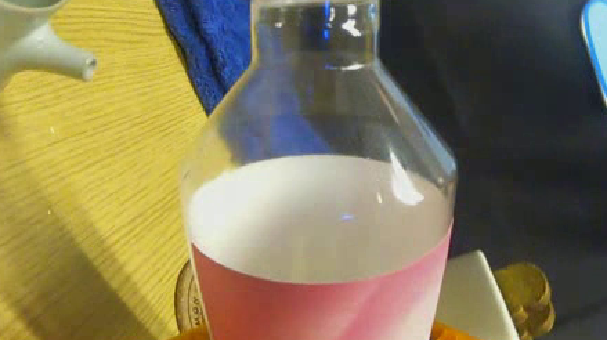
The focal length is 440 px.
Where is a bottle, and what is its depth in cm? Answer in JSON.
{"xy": [317, 183], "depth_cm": 7.3}
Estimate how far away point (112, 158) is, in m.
0.223
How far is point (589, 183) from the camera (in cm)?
45.3
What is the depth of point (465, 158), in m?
0.462
